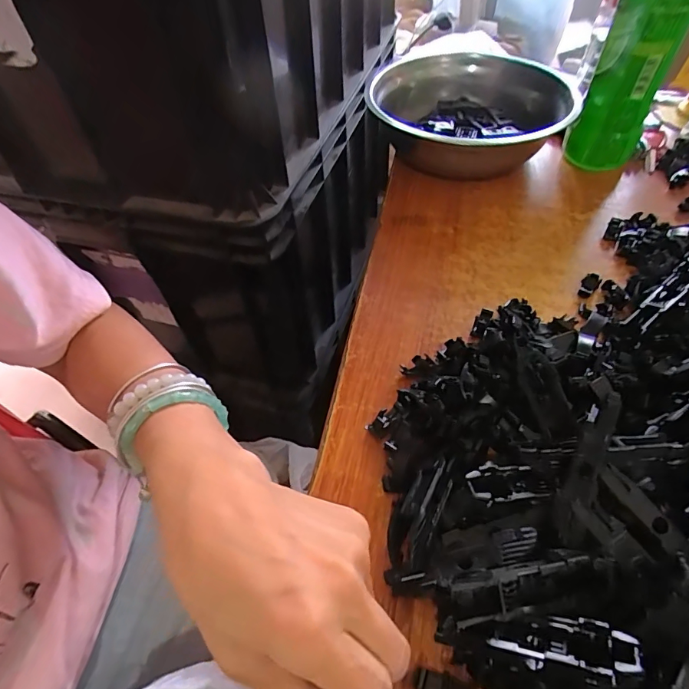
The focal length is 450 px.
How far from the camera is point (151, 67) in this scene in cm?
33.6

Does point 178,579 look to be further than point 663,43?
No

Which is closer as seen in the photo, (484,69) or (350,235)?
(484,69)

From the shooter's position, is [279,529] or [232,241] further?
[232,241]

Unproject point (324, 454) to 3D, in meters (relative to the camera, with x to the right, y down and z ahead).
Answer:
(-0.012, 0.065, 0.265)

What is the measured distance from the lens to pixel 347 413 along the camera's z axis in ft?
0.95

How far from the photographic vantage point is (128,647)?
0.31m

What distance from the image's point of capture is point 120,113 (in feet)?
1.22

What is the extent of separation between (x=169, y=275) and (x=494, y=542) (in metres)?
0.41

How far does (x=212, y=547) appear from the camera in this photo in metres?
0.17

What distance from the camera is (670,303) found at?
0.932 ft

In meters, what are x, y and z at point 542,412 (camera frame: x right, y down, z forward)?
(0.111, 0.038, 0.252)

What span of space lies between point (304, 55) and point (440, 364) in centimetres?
33.1

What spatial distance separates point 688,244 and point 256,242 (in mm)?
352

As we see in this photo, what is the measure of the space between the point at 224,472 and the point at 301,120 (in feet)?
1.30

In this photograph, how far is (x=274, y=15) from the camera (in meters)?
0.41

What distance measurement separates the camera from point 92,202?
425 millimetres

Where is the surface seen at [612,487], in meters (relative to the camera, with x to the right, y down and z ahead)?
(0.122, 0.065, 0.203)

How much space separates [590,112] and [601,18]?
5.06 inches

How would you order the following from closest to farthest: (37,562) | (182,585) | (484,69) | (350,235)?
(182,585), (37,562), (484,69), (350,235)

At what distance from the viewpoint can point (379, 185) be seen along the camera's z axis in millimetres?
836

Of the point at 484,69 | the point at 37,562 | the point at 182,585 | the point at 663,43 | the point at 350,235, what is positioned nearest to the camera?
the point at 182,585

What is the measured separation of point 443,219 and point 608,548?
30.1 cm
